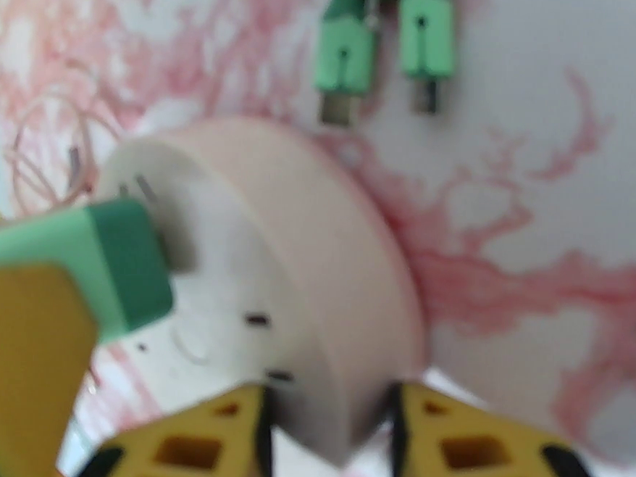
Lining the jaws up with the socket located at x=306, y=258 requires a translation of 7 millimeters left and 33 millimeters up.
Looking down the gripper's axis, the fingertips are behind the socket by 10 millimeters.
